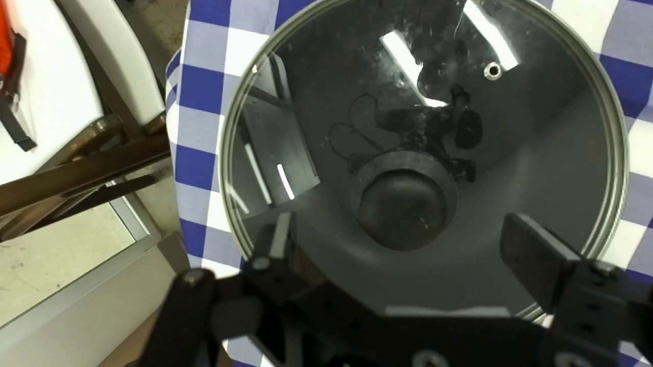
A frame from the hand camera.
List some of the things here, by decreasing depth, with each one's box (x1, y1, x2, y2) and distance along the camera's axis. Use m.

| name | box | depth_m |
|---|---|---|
| white chair | [0, 0, 169, 241] | 0.573 |
| blue checkered tablecloth | [166, 0, 653, 367] | 0.350 |
| glass pot lid | [220, 0, 627, 318] | 0.227 |

